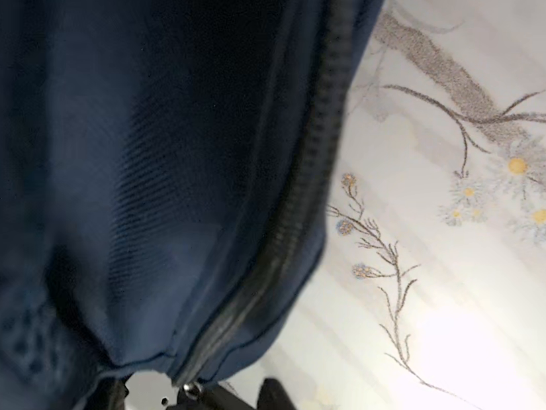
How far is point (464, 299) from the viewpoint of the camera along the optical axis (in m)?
0.646

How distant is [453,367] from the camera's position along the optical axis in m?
0.674

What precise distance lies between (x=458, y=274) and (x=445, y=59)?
0.838ft

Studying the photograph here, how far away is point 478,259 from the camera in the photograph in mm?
629

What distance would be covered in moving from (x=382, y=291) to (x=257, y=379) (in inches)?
9.90

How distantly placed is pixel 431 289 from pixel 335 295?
4.93 inches

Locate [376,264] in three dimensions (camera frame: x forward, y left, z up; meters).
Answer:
(0.670, -0.135, -0.073)

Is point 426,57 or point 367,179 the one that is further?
point 367,179

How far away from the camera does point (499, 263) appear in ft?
2.041

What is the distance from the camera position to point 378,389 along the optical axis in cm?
71.6

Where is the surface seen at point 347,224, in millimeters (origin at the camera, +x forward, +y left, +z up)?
(668, -97, -22)

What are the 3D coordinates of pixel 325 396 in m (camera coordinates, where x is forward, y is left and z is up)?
(0.747, -0.070, -0.269)

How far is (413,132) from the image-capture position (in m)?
0.611

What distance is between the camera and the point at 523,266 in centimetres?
61.6

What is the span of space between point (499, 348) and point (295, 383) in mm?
285

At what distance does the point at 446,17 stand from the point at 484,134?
0.139m

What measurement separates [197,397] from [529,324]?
580 mm

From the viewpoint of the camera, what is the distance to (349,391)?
732 mm

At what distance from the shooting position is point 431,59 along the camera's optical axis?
581 millimetres
